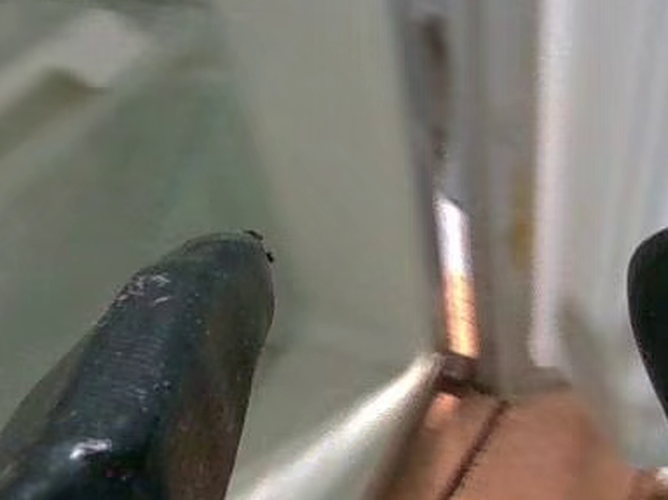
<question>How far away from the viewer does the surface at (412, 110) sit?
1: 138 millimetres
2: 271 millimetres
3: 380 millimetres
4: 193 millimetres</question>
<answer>2</answer>
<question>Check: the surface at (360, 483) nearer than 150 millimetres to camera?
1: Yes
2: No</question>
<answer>2</answer>
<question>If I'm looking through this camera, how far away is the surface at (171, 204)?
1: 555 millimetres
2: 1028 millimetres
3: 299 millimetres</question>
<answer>3</answer>
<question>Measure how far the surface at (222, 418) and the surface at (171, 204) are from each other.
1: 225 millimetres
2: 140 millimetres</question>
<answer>1</answer>
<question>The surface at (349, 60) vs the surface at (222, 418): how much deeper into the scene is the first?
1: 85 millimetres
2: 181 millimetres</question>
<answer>2</answer>
